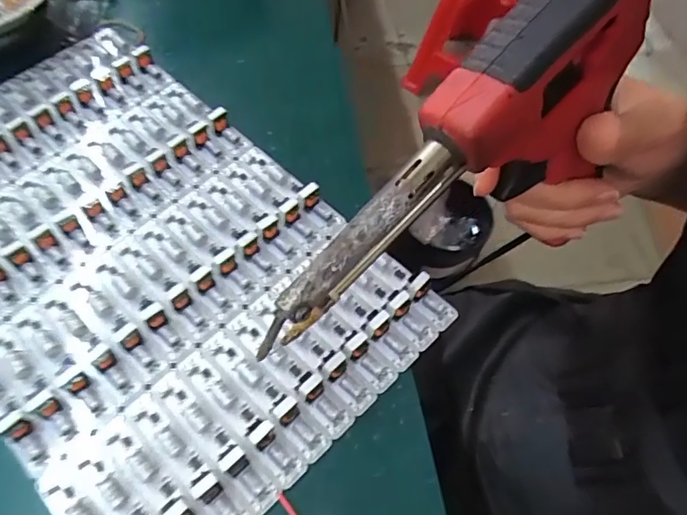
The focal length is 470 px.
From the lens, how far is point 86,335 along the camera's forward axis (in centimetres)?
21.0

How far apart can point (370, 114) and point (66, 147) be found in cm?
121.6

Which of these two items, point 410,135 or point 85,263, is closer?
point 85,263

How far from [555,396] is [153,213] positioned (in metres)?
0.281

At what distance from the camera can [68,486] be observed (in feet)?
0.585

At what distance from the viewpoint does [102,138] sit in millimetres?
278

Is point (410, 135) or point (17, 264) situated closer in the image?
point (17, 264)

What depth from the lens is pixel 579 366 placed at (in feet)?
1.091

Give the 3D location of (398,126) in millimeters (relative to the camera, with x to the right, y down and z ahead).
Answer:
(148, -381, 1487)

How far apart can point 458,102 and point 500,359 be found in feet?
0.790

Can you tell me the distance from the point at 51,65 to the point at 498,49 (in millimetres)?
284

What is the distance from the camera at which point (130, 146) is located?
272mm

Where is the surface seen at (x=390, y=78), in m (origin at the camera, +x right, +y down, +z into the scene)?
(0.116, -0.497, 1.413)

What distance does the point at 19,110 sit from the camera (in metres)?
0.278

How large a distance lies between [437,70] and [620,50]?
1375 millimetres

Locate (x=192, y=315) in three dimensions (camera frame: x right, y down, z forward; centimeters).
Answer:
(-7.4, 2.8, 21.9)

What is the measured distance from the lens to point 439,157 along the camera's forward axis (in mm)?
185

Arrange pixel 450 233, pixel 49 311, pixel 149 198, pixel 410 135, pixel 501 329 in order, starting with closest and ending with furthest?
pixel 49 311 → pixel 149 198 → pixel 501 329 → pixel 450 233 → pixel 410 135

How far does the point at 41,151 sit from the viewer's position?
0.869 ft

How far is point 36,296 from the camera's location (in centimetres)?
21.9

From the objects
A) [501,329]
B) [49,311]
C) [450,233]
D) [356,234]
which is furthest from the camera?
[450,233]

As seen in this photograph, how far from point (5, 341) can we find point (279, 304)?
0.468ft

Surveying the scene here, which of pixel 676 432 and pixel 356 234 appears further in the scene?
pixel 676 432
